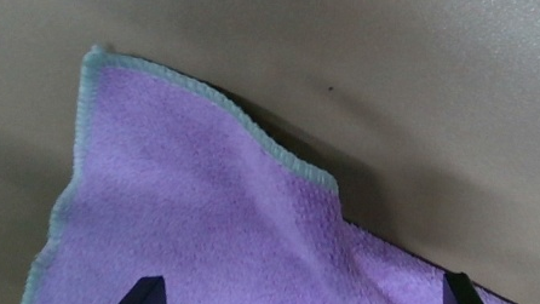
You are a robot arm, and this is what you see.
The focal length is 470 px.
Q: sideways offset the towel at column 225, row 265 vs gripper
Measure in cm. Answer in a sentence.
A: Lining my fingers up with the towel at column 225, row 265 takes a sideways move of 3.2cm left.
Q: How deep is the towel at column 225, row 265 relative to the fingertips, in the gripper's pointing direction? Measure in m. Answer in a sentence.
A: The gripper's remaining advance to be level with the towel at column 225, row 265 is 0.018m.
